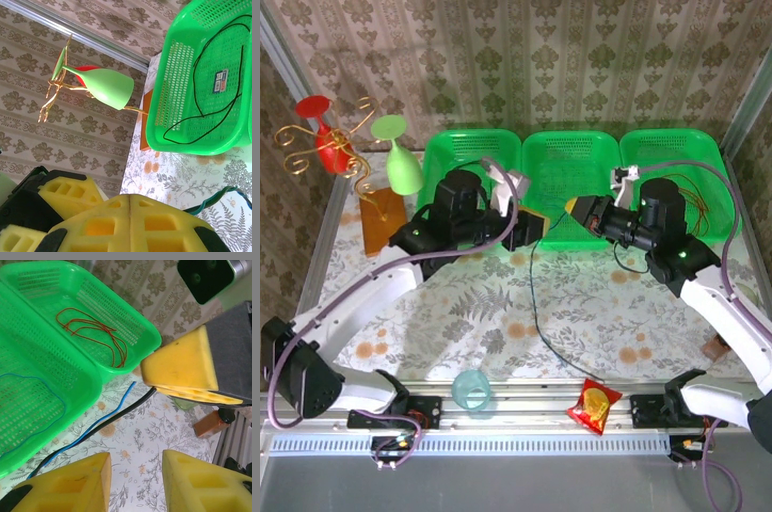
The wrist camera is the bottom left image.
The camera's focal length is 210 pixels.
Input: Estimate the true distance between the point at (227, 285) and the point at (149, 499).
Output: About 38.1 cm, straight-line.
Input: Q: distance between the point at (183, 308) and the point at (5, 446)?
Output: Straight line: 58.1 cm.
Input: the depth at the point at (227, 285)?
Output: The camera is 14.2 cm from the point at (227, 285).
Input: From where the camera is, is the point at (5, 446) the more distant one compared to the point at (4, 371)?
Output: nope
